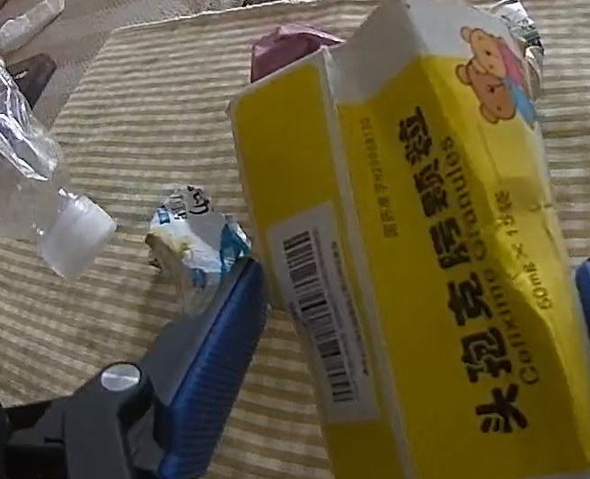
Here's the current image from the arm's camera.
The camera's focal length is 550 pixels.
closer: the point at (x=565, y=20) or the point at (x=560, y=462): point at (x=560, y=462)
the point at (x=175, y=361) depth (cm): 9
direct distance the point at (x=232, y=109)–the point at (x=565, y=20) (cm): 28
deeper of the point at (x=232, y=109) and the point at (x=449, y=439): point at (x=232, y=109)
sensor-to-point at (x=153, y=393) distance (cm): 9
